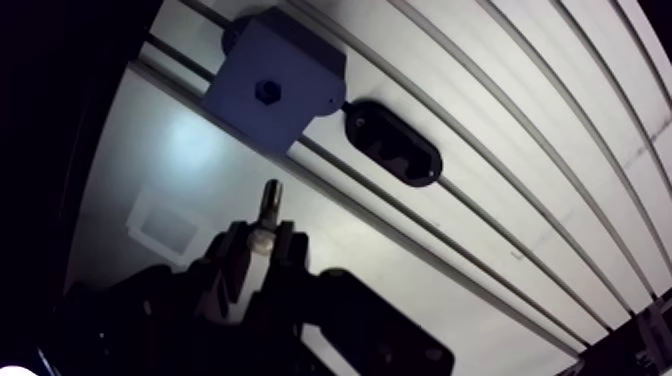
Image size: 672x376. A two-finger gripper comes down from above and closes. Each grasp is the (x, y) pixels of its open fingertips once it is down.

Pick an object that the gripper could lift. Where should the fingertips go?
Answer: [[363, 160], [433, 133]]

